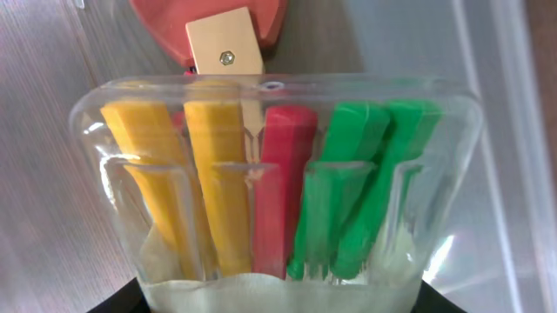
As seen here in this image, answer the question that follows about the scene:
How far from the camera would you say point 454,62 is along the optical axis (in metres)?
0.186

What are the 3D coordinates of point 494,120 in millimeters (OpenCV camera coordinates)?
(150, -24, 192)

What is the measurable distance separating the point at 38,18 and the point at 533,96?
1.075 feet

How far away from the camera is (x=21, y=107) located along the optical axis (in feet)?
0.593

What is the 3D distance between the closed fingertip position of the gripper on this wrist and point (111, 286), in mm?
165

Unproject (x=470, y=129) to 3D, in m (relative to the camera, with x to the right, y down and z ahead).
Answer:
(0.132, -0.017, 0.190)

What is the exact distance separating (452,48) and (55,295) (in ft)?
1.053

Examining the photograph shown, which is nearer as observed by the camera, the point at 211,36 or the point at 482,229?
the point at 211,36

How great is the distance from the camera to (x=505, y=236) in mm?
202

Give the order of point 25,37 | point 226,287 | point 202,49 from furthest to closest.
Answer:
point 25,37 > point 202,49 > point 226,287

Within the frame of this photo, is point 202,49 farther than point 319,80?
No

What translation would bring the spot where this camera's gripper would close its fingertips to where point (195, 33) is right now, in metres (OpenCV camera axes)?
(-0.043, -0.100, 0.055)

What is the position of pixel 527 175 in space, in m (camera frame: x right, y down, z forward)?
(0.178, 0.014, 0.197)

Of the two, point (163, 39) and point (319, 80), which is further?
point (319, 80)

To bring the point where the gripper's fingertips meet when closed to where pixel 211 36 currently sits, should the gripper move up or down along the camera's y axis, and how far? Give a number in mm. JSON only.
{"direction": "up", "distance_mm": 98}

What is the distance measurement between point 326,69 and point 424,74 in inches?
2.54

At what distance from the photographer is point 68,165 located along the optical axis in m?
0.186

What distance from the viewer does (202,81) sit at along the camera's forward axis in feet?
0.518

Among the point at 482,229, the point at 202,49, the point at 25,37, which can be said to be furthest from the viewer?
the point at 482,229

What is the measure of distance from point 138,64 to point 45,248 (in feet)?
0.466

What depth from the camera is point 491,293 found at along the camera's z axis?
20.7cm

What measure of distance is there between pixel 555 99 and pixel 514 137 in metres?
0.037

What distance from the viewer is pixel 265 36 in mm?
153

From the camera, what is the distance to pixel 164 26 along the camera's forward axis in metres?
0.152

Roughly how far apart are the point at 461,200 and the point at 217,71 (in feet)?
0.609

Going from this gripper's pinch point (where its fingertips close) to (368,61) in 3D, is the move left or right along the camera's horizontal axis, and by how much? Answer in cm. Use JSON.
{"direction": "right", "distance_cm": 6.0}

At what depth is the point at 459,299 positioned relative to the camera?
0.207 m
